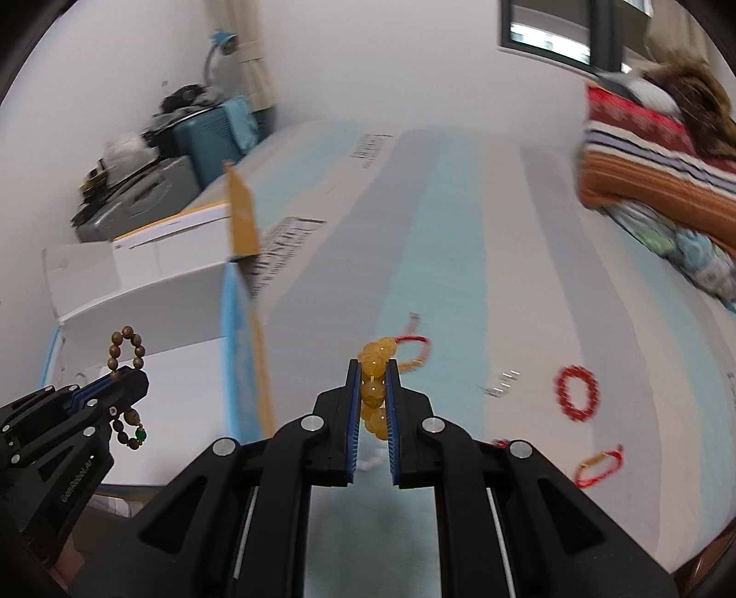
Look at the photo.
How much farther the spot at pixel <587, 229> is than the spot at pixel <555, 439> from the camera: 32.4 cm.
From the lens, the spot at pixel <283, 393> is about 30.4 cm away.
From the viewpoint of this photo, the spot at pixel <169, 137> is 69.3 cm away.
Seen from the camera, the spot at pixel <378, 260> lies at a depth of 47.3 cm.
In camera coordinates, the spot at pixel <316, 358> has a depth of 33.7 cm.
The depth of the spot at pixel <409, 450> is 6.8 cm.
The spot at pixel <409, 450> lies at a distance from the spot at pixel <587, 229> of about 77.3 cm.
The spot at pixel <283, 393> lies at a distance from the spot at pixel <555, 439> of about 32.0 cm.
